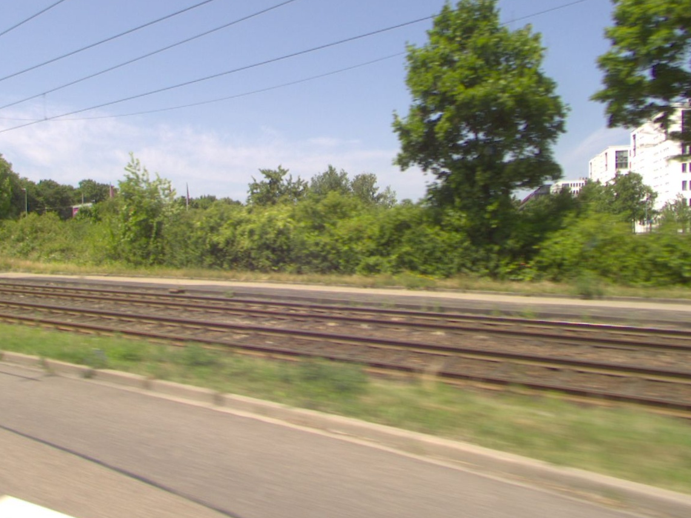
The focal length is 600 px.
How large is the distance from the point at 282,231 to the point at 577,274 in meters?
11.1

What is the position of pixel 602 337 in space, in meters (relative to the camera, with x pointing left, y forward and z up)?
(-4.31, 10.86, -1.26)

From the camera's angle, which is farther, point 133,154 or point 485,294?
point 133,154

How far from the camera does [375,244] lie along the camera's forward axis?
73.0 feet

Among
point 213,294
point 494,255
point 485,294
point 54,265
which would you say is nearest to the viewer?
point 213,294

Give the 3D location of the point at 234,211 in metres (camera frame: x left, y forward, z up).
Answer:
(5.11, 26.95, 2.12)

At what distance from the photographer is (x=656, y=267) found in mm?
18410

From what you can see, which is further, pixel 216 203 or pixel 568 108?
pixel 216 203

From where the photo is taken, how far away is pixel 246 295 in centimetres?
1663

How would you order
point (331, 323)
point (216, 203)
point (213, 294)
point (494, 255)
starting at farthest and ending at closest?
point (216, 203) → point (494, 255) → point (213, 294) → point (331, 323)

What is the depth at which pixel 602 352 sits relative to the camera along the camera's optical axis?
941 centimetres

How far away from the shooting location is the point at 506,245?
2014 cm

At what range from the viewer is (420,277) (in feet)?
66.0

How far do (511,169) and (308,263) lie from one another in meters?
8.67

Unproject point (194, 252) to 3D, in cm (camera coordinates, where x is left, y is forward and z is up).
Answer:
(695, 2674, 26)

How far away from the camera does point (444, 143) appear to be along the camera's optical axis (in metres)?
22.3

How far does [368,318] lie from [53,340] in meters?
6.60

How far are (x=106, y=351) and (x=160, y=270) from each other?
20.6 meters

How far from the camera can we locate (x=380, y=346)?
9.27 m

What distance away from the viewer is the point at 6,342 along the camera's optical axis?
26.5 ft

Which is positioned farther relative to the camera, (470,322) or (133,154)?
(133,154)

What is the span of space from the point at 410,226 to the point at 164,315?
11414 millimetres

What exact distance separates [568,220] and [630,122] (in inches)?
152
